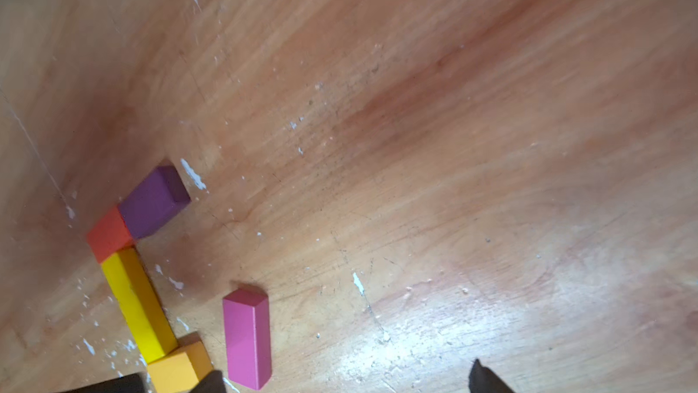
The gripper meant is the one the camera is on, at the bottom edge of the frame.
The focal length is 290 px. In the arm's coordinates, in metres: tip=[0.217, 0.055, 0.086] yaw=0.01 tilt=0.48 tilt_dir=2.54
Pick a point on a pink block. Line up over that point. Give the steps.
Pink block: at (246, 312)
Where the gripper would land: (403, 290)
Offset right in the image ≈ -0.103 m
Offset up in the image ≈ -0.028 m
Image right, in the arm's axes = (cos(yaw), sin(yaw)) = (cos(0.01), sin(0.01)) = (1.000, 0.010)
Image up, in the arm's axes = (-sin(yaw), cos(yaw)) = (-0.010, 1.000)
Move = offset right × image right + offset up × image up = -0.103 × (1.000, 0.010) + (-0.028) × (-0.010, 1.000) = (-0.103, -0.029) m
Target = tip + move = (0.217, 0.055) + (-0.103, -0.029) = (0.114, 0.026) m
Length of the move = √((-0.103)² + (-0.029)²) = 0.107 m
Already lined up (within 0.02 m)? 0.107 ≥ 0.02, so no
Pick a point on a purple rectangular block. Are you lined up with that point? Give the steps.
Purple rectangular block: at (159, 198)
Where the gripper would land: (403, 290)
Offset right in the image ≈ -0.177 m
Offset up in the image ≈ 0.040 m
Image right, in the arm's axes = (cos(yaw), sin(yaw)) = (cos(0.01), sin(0.01)) = (1.000, 0.010)
Image up, in the arm's axes = (-sin(yaw), cos(yaw)) = (-0.010, 1.000)
Move = offset right × image right + offset up × image up = -0.177 × (1.000, 0.010) + 0.040 × (-0.010, 1.000) = (-0.177, 0.038) m
Target = tip + move = (0.217, 0.055) + (-0.177, 0.038) = (0.040, 0.093) m
Length of the move = √((-0.177)² + 0.038²) = 0.181 m
Lined up (within 0.02 m)? 0.181 ≥ 0.02, so no
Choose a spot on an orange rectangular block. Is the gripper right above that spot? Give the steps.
Orange rectangular block: at (110, 238)
Where the gripper would land: (403, 290)
Offset right in the image ≈ -0.244 m
Offset up in the image ≈ 0.005 m
Image right, in the arm's axes = (cos(yaw), sin(yaw)) = (cos(0.01), sin(0.01)) = (1.000, 0.010)
Image up, in the arm's axes = (-sin(yaw), cos(yaw)) = (-0.010, 1.000)
Move = offset right × image right + offset up × image up = -0.244 × (1.000, 0.010) + 0.005 × (-0.010, 1.000) = (-0.244, 0.003) m
Target = tip + move = (0.217, 0.055) + (-0.244, 0.003) = (-0.027, 0.058) m
Length of the move = √((-0.244)² + 0.003²) = 0.244 m
Lined up (within 0.02 m)? 0.244 ≥ 0.02, so no
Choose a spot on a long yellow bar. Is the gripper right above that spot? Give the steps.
Long yellow bar: at (124, 271)
Where the gripper would land: (403, 290)
Offset right in the image ≈ -0.232 m
Offset up in the image ≈ -0.020 m (as if seen from straight overhead; perspective puts the point's pixel above the landing spot)
Image right, in the arm's axes = (cos(yaw), sin(yaw)) = (cos(0.01), sin(0.01)) = (1.000, 0.010)
Image up, in the arm's axes = (-sin(yaw), cos(yaw)) = (-0.010, 1.000)
Move = offset right × image right + offset up × image up = -0.232 × (1.000, 0.010) + (-0.020) × (-0.010, 1.000) = (-0.232, -0.022) m
Target = tip + move = (0.217, 0.055) + (-0.232, -0.022) = (-0.015, 0.033) m
Length of the move = √((-0.232)² + (-0.022)²) = 0.233 m
Lined up (within 0.02 m)? 0.233 ≥ 0.02, so no
